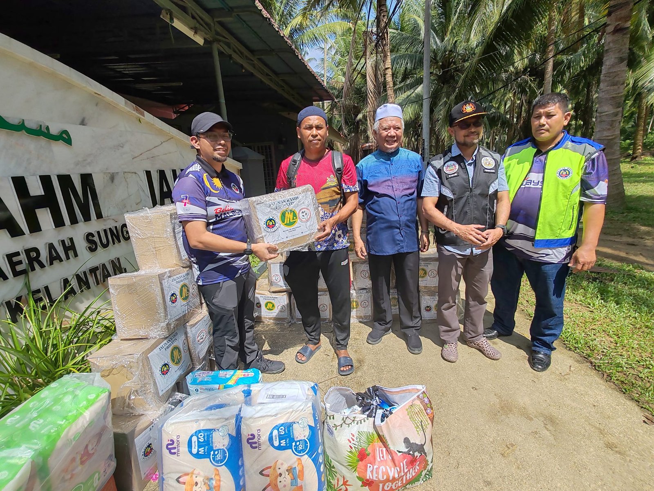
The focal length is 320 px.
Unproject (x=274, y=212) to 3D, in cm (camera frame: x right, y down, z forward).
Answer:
(-36, -22, 217)

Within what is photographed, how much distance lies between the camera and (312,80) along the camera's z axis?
8.29m

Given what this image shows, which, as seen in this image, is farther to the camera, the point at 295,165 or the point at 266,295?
the point at 266,295

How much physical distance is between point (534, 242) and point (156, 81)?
9.25m

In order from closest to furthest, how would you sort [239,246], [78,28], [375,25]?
[239,246] → [78,28] → [375,25]

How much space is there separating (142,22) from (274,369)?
5468 millimetres

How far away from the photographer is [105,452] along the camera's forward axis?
4.86 feet

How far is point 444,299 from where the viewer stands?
9.49 feet

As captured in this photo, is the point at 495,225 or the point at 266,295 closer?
the point at 495,225

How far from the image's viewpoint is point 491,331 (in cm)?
314

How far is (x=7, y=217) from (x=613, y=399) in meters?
4.57

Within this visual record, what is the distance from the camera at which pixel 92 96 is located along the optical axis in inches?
123

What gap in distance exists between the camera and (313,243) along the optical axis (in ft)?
8.30

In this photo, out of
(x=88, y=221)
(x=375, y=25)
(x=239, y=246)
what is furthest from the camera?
(x=375, y=25)

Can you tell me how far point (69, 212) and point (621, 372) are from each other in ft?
15.6

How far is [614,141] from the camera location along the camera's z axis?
6.38 m

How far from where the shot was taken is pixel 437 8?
1543 centimetres

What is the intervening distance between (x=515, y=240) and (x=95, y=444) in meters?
3.03

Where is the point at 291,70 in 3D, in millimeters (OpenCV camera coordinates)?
(-848, -4131, 7562)

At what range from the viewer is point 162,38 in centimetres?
542

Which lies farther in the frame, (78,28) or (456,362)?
(78,28)

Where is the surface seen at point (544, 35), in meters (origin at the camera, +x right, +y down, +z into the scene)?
(10.69, -10.33, 15.70)

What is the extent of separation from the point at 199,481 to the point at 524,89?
24.9m
